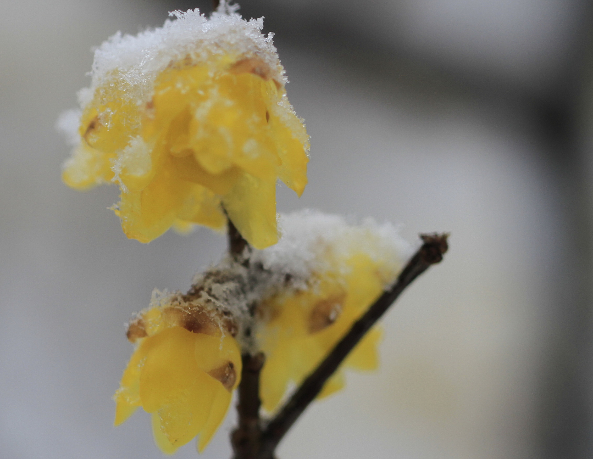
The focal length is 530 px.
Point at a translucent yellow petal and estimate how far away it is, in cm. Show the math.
Position in the image: (177, 386)
Endpoints: (168, 329), (185, 443)
Size in pixels = √((185 − 168)² + (443 − 329)²) = 115 px
Real size ≈ 1.1 cm
Distance = focal length × real size ÷ size in pixels = 530 × 1.1 ÷ 115 = 5.1 cm
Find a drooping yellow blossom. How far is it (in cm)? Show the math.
Position in the image: (191, 127)
Endpoints: (91, 86), (306, 179)
Size in pixels = √((306 − 91)² + (179 − 86)²) = 234 px
Real size ≈ 2.0 cm
Distance = focal length × real size ÷ size in pixels = 530 × 2.0 ÷ 234 = 4.5 cm
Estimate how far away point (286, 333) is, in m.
0.064
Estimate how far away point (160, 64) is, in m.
0.045
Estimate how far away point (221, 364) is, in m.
0.050
